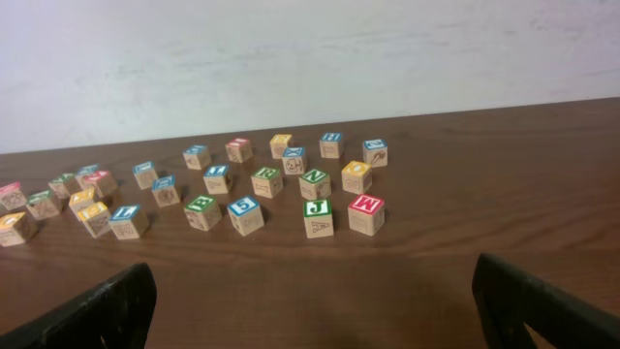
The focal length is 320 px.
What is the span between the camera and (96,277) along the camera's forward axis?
341mm

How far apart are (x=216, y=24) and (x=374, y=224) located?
1.410 feet

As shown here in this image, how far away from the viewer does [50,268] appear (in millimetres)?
366

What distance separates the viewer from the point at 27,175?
595 millimetres

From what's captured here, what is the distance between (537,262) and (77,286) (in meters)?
0.459

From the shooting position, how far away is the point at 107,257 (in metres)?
0.368

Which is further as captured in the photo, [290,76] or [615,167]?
[290,76]

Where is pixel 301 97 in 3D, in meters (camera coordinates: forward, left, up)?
(0.589, 0.010, 0.141)

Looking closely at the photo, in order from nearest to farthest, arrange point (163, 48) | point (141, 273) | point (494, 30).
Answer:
point (141, 273) → point (494, 30) → point (163, 48)

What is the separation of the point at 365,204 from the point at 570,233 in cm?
19.8

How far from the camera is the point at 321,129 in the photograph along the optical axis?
23.30 inches

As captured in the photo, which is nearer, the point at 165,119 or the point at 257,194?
the point at 257,194

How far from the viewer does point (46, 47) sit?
575mm

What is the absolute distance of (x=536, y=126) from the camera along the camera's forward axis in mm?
492

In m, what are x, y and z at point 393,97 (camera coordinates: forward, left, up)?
(0.576, -0.159, 0.138)

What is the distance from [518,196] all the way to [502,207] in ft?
0.103

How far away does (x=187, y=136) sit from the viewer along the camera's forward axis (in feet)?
2.126

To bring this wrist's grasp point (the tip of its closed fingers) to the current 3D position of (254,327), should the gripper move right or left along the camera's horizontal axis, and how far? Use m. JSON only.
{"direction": "left", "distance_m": 0.045}

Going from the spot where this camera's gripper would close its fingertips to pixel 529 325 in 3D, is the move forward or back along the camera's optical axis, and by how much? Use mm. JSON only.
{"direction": "back", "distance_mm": 23}

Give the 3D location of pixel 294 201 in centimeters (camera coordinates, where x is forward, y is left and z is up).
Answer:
(41.0, 1.6, -3.7)

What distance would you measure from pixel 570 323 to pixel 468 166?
40.2 centimetres

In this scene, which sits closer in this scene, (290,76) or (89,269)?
(89,269)

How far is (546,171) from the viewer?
392 mm

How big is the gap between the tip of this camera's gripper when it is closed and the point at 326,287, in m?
0.209

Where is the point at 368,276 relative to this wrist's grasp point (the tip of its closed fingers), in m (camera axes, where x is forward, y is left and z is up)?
(0.199, -0.058, -0.062)

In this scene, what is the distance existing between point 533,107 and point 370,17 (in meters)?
0.328

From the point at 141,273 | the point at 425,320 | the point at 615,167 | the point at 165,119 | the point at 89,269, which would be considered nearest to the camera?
the point at 141,273
